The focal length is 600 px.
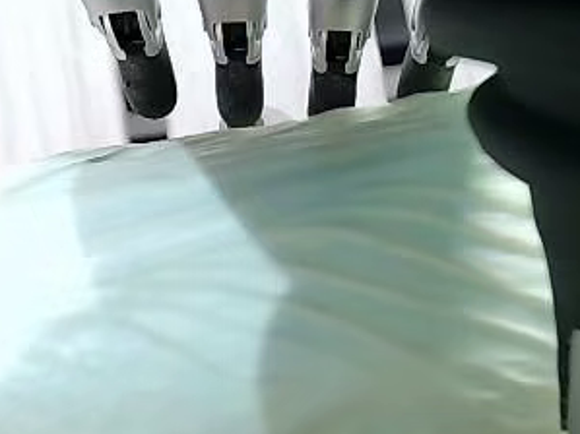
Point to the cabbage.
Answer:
[144, 341]

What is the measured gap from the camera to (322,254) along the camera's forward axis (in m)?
0.098

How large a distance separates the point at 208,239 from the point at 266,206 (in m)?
0.011

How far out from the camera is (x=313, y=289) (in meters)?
0.095

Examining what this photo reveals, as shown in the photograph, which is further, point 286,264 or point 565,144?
point 286,264

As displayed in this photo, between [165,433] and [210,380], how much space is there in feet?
0.034

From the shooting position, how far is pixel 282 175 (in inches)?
4.23

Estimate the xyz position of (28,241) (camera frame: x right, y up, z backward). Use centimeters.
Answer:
(-4.4, -0.4, -10.3)

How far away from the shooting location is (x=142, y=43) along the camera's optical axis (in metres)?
0.143

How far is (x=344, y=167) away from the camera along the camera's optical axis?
10.6 cm

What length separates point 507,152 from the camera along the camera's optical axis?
6.7 centimetres

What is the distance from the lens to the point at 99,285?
0.319 ft

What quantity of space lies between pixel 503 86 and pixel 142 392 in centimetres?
6.7

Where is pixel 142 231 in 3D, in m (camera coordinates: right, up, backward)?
(-0.025, -0.003, -0.103)

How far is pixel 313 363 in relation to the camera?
92 millimetres
